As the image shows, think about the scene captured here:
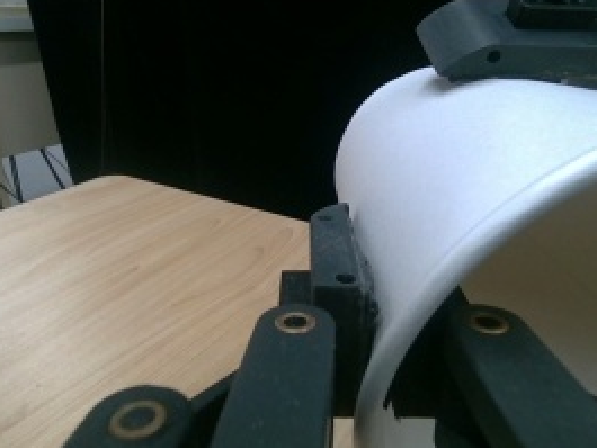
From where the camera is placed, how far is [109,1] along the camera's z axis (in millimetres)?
1174

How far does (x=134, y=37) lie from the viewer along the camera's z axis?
1.225m

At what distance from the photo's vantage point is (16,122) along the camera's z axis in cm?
146.2

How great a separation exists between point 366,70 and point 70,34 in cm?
77.0

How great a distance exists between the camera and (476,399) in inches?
2.44

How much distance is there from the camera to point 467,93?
0.092 m

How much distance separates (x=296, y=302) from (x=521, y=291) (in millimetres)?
104

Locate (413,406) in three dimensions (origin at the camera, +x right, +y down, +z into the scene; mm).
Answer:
(19, 31, 82)

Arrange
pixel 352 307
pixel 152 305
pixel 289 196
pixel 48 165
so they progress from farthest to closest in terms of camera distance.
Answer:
pixel 48 165 > pixel 289 196 > pixel 152 305 > pixel 352 307

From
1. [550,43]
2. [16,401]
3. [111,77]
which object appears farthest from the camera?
[111,77]

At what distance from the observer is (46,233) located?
41.3 centimetres

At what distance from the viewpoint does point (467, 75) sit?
3.71 inches

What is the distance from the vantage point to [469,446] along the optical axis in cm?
6.8

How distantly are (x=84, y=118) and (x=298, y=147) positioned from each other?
2.043 feet

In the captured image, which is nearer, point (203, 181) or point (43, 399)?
point (43, 399)

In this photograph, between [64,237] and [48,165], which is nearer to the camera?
[64,237]

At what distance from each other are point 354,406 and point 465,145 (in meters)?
0.046

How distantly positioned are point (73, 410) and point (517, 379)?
237mm

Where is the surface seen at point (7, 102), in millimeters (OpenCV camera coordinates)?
(-839, -352, 1419)

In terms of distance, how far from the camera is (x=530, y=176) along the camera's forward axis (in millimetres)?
62

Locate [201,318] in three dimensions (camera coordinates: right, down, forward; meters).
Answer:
(-0.061, 0.059, 0.309)

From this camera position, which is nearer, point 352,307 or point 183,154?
point 352,307

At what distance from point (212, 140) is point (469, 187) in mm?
1191
